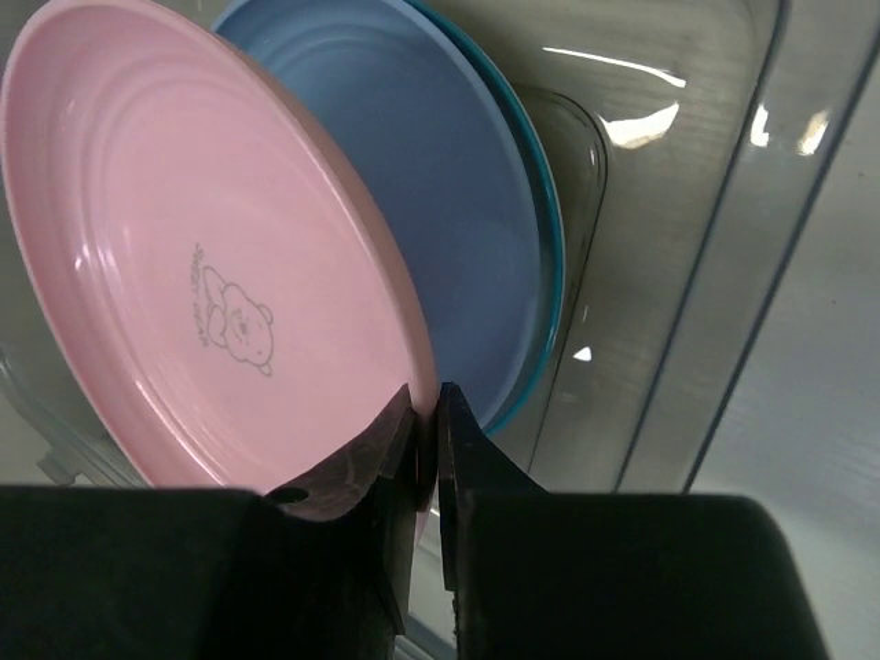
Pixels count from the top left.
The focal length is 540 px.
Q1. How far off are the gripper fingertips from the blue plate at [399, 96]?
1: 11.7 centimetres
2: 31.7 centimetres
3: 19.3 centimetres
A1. 1

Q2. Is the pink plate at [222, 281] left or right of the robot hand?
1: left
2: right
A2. 1

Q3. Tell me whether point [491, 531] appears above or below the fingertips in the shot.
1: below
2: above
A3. 1

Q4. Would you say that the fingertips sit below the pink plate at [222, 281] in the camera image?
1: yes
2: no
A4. 1

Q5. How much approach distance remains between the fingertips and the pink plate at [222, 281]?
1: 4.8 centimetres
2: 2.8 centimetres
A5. 1

